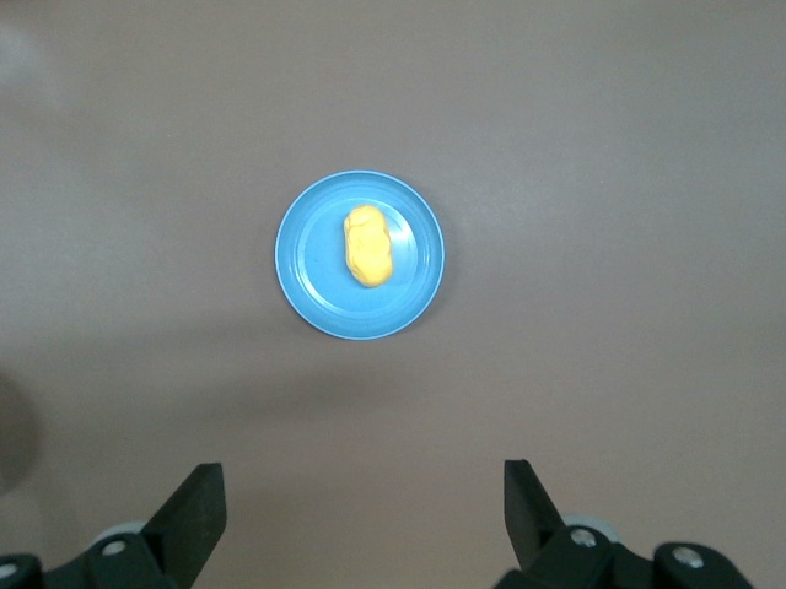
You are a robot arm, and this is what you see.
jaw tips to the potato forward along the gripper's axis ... 364 mm
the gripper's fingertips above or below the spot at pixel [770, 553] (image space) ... Above
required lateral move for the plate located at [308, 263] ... Left
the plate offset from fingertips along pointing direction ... 414 mm
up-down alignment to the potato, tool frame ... Up 73 mm
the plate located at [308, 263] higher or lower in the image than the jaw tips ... Higher
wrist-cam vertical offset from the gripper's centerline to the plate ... Up 52 mm
